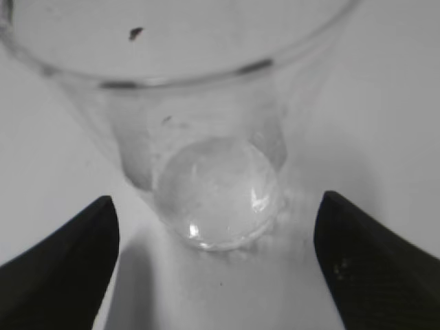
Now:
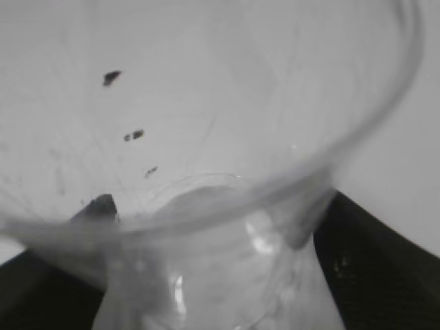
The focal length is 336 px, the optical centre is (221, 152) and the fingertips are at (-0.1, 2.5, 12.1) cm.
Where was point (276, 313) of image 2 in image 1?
[273, 231]
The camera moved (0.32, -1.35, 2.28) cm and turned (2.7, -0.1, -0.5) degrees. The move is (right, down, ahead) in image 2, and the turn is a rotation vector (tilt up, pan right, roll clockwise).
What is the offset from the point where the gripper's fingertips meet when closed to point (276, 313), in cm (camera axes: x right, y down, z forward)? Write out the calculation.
In image 1: (273, 231)
Lens distortion: small
With the camera's turn undone = (273, 231) rotated by (-2.7, 0.1, 0.5) degrees = (273, 248)
Disparity in y = 248 − 313 = -65 px
Pixels from centre = 248 − 152 = 96 px
Depth = (focal length × move down − pixels from centre × move ahead) / disparity = (336 × (-1.35) − 96 × 2.28) / (-65) = (-453.6 − 218.88) / (-65) = -672.48 / (-65) = 10.3 cm
Right of the camera = (x − centre x) × depth / focal length = (276 − 221) × 10.3 / 336 = 1.7 cm
Down from the camera = (y − centre y) × depth / focal length = (313 − 152) × 10.3 / 336 = 4.9 cm
Offset = (right, down, depth) − fingertips = (1.7, 4.9, 10.3) − (-0.1, 2.5, 12.1) = (1.8, 2.4, -1.8) cm
Is that point where the fingertips would close? maybe
